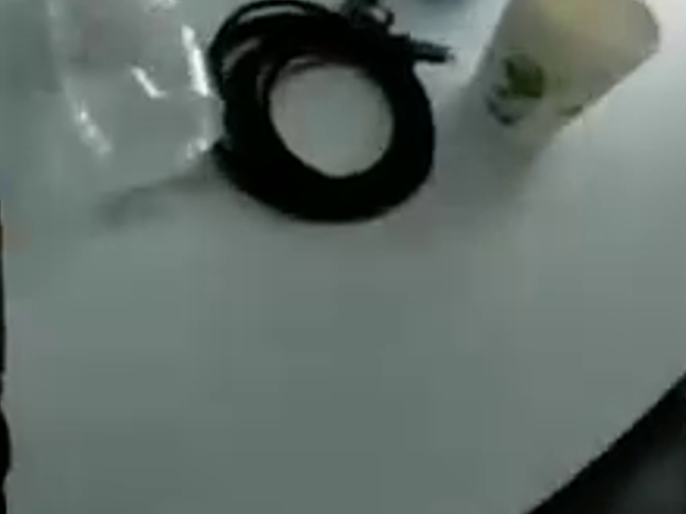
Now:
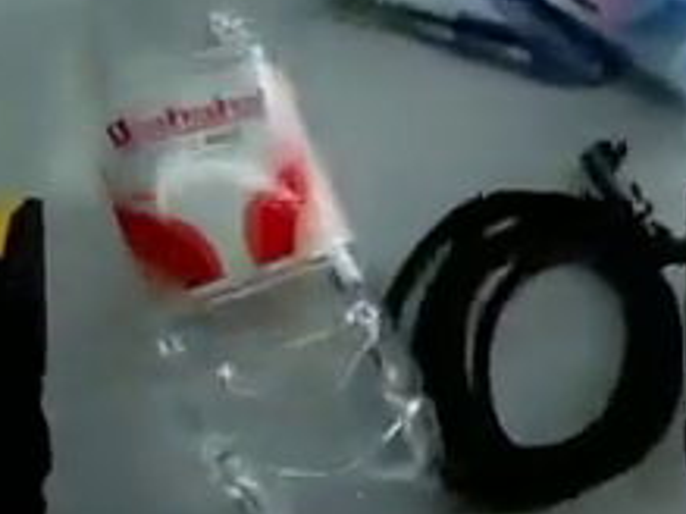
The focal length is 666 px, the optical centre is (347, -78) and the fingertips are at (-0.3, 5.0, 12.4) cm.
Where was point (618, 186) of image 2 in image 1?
[375, 15]
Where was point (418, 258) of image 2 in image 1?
[227, 38]
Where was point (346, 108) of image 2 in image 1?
out of view
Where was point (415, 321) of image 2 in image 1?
[225, 75]
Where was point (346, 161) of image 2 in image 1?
out of view
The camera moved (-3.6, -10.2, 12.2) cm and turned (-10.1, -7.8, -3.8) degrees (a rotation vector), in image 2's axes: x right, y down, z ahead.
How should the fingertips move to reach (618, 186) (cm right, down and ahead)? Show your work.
Match in image 1: (375, 15)
Lens distortion: too large to triangulate
Depth by eye ≈ 20.5 cm
Right of the camera ≈ 9.4 cm
Down from the camera ≈ 9.2 cm
Offset = (right, down, depth) − fingertips = (9.4, 9.2, 20.5) − (-0.3, 5.0, 12.4) = (9.7, 4.2, 8.1) cm
Between the fingers? no
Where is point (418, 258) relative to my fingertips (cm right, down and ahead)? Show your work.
Match in image 1: (227, 38)
Lens distortion: too large to triangulate
Depth by eye ≈ 17.9 cm
Right of the camera ≈ 2.1 cm
Down from the camera ≈ 9.9 cm
Offset = (right, down, depth) − fingertips = (2.1, 9.9, 17.9) − (-0.3, 5.0, 12.4) = (2.4, 4.9, 5.5) cm
Between the fingers? no
